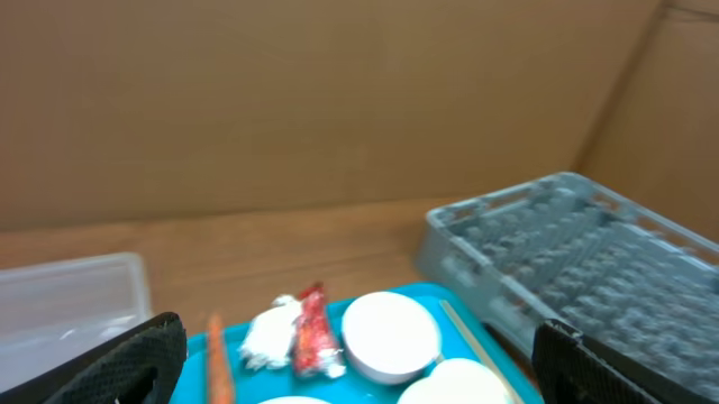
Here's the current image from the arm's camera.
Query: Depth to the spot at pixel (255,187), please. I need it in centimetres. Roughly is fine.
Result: Approximately 67 centimetres
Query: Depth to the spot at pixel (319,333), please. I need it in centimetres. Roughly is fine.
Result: Approximately 46 centimetres
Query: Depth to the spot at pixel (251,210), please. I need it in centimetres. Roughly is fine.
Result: Approximately 69 centimetres
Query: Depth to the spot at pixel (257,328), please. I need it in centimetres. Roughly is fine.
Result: Approximately 44 centimetres
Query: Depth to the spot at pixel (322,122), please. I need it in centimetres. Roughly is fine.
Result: Approximately 64 centimetres
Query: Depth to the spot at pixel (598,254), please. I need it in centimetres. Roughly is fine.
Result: Approximately 70 centimetres
